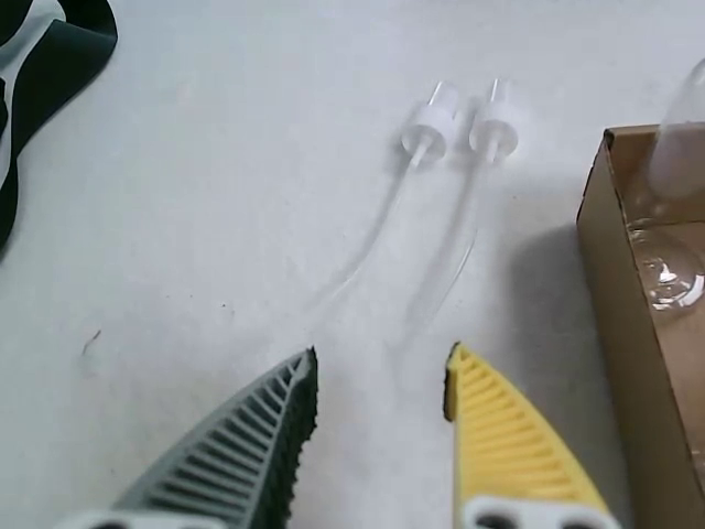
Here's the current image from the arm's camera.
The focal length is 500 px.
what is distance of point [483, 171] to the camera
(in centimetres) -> roughly 25.7 cm
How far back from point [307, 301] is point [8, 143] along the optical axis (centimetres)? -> roughly 7.8 cm
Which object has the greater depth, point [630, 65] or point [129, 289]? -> point [630, 65]
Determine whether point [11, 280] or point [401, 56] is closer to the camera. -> point [11, 280]
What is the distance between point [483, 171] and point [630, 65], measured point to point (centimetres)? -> roughly 11.7 cm
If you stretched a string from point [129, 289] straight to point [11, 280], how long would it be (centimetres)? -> roughly 7.0 cm
